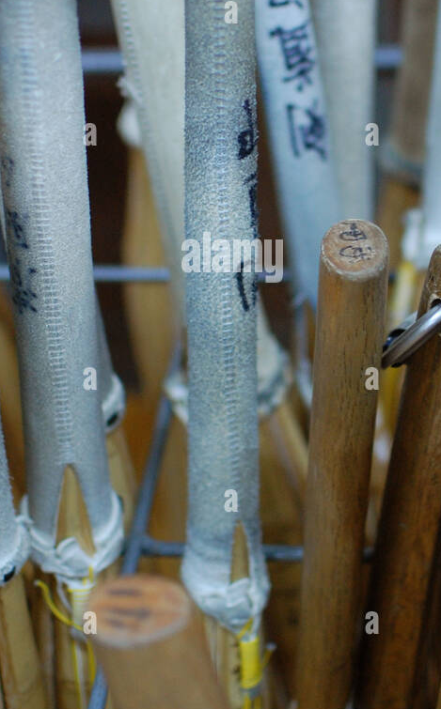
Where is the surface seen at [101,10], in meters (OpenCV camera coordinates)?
(-0.11, -0.33, 1.12)

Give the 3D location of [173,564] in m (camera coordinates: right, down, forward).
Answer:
(-0.03, 0.14, 0.80)

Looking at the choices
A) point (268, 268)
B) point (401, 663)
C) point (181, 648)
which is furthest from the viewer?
point (268, 268)

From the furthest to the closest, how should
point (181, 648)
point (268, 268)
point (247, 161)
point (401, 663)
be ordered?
point (268, 268) > point (401, 663) > point (247, 161) > point (181, 648)

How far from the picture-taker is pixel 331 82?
29.4 inches

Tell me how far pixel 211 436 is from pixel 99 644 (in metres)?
0.20

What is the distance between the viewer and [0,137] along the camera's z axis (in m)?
0.51

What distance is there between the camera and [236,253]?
1.78 ft

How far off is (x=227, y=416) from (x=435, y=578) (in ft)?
0.45

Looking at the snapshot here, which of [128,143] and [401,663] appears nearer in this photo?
[401,663]

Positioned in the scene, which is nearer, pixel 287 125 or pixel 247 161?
pixel 247 161

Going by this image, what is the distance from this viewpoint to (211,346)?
22.1 inches

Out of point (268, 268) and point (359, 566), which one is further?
point (268, 268)

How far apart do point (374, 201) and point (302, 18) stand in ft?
1.00

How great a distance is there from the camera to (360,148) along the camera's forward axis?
30.3 inches

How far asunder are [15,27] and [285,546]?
38 centimetres

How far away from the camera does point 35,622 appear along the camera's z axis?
0.66 meters

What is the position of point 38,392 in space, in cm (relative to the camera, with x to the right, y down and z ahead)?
(-9, 2, 57)

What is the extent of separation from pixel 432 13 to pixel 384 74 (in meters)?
0.14

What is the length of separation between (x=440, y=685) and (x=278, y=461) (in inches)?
8.3

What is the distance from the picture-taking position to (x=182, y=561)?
2.15 ft

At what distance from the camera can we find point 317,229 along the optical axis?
28.9 inches

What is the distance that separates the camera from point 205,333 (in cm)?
56
